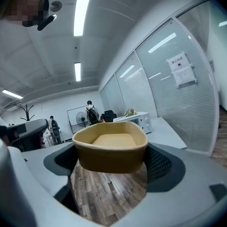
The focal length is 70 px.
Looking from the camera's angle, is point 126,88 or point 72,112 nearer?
point 126,88

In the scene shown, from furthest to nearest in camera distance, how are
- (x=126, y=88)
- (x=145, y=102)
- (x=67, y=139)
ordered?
(x=67, y=139) > (x=126, y=88) > (x=145, y=102)

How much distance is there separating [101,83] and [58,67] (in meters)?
2.462

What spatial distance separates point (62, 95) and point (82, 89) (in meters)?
1.472

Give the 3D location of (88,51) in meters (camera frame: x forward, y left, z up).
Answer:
(2.081, 1.023, 2.628)

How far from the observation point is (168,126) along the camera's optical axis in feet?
2.695

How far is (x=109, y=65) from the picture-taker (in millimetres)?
2406

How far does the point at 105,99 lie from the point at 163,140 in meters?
3.641

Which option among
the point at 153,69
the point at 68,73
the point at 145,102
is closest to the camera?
the point at 153,69

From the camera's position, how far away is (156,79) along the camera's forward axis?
117.1 cm

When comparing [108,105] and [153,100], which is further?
[108,105]

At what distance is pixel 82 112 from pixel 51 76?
284.0 centimetres

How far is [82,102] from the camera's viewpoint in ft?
13.603

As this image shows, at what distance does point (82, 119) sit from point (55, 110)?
1.959 meters

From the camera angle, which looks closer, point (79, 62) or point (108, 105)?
point (79, 62)

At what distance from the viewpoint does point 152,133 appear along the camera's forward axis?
797mm

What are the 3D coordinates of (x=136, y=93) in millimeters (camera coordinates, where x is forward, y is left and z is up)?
(1772, -648, 544)

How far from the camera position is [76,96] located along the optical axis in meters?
4.030

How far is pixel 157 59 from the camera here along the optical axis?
97.2 cm

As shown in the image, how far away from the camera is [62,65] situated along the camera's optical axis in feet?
7.572

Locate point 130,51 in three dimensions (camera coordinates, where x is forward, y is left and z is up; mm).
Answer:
(1384, -469, 1666)

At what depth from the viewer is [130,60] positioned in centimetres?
150.3

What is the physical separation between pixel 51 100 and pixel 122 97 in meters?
4.476
